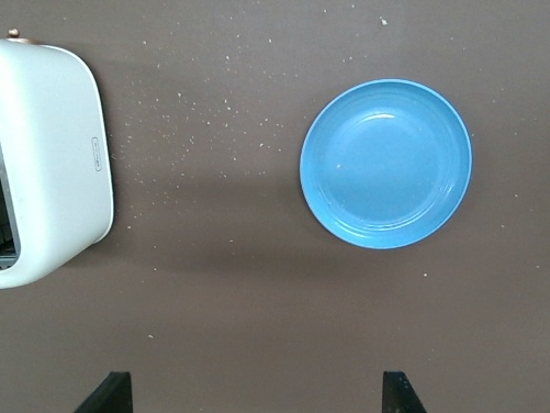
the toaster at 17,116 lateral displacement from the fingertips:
21.2 cm left
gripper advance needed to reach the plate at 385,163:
35.4 cm
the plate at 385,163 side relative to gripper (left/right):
right
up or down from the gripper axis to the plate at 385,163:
up
